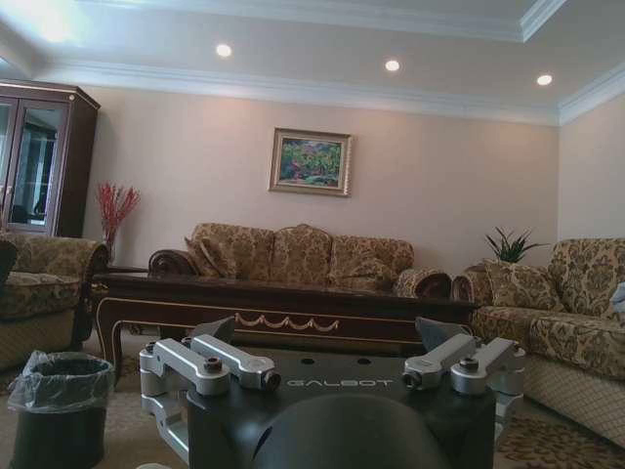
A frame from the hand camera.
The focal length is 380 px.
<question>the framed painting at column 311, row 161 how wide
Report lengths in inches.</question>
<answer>29.8 inches</answer>
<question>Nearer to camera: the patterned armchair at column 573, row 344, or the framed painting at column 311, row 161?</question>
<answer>the patterned armchair</answer>
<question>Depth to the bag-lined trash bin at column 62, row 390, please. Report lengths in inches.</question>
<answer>38.9 inches</answer>
